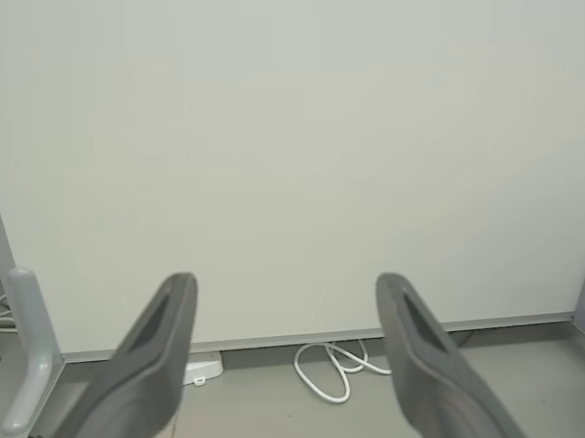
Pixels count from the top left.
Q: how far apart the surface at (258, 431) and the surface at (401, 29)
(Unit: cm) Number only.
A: 62.6
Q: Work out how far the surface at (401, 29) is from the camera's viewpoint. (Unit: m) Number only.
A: 0.642
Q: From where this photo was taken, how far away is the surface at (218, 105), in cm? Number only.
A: 65.8
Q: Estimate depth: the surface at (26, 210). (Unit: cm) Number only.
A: 69.3
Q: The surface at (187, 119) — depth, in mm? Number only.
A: 663
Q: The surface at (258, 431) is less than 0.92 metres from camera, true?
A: Yes
